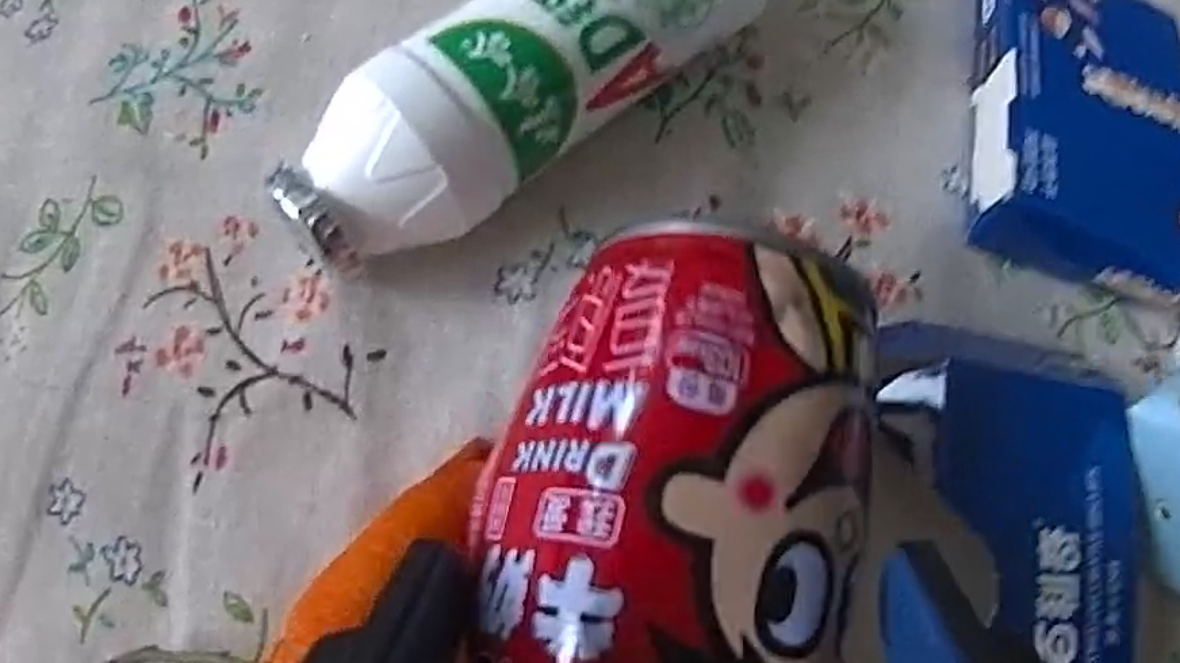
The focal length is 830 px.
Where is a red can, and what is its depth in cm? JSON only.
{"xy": [666, 535], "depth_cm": 10.2}
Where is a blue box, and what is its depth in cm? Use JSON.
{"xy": [1087, 180], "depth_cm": 17.1}
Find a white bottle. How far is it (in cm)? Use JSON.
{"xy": [440, 125], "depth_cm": 13.4}
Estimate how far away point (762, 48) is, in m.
0.193
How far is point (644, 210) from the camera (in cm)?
17.1
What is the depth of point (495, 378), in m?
0.155
